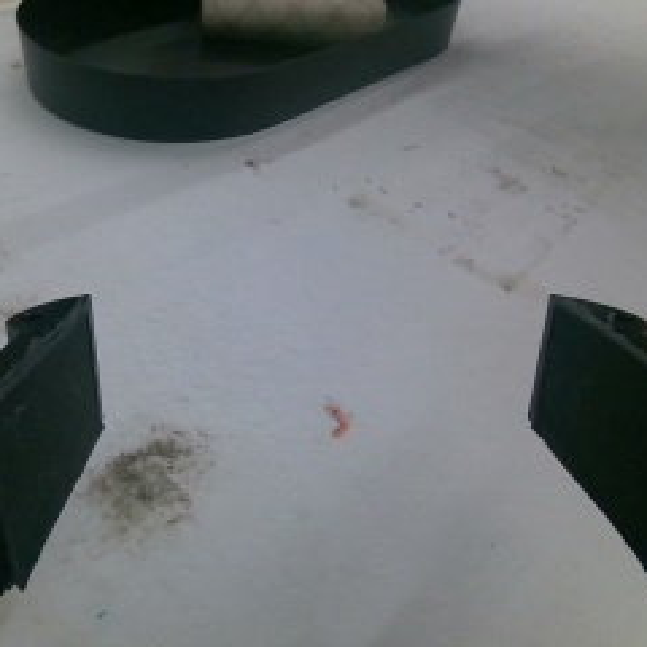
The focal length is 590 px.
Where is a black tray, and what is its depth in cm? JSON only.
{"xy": [136, 76], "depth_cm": 24.6}
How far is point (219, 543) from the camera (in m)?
0.140
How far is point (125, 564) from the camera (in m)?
0.135
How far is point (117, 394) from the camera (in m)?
0.168
